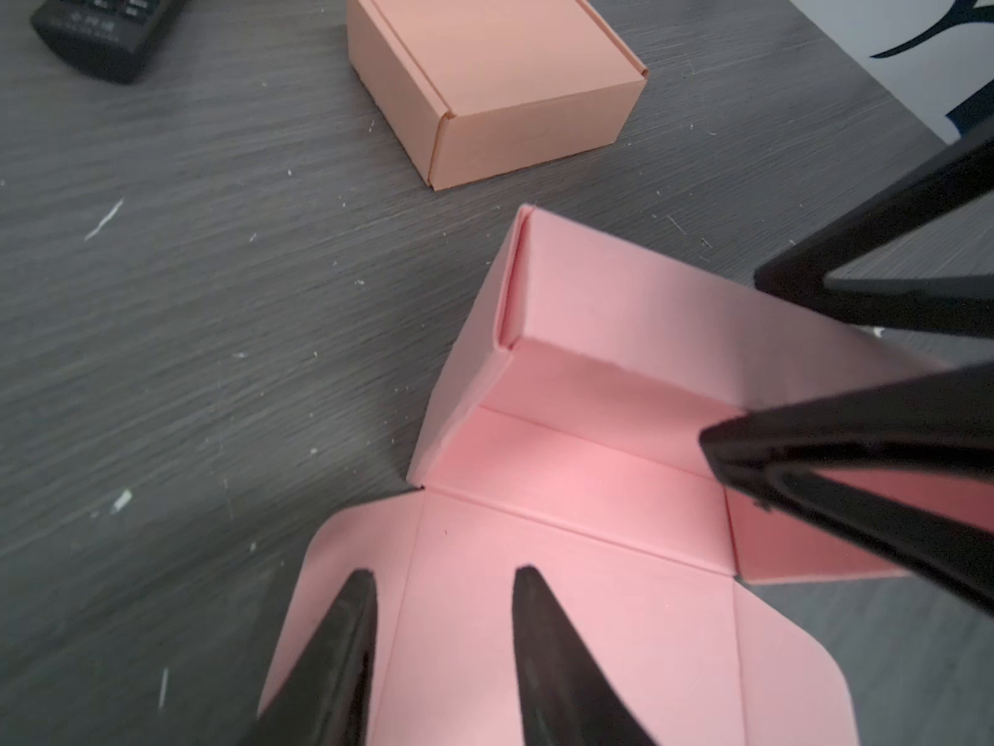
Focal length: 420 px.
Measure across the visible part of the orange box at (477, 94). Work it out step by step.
Real size: about 16.3 cm
Endpoints: (371, 94), (639, 94)
Apparent size = 639 - 371 = 268 px
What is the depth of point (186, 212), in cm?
19.5
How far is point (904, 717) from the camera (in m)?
0.175
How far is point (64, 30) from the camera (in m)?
0.191
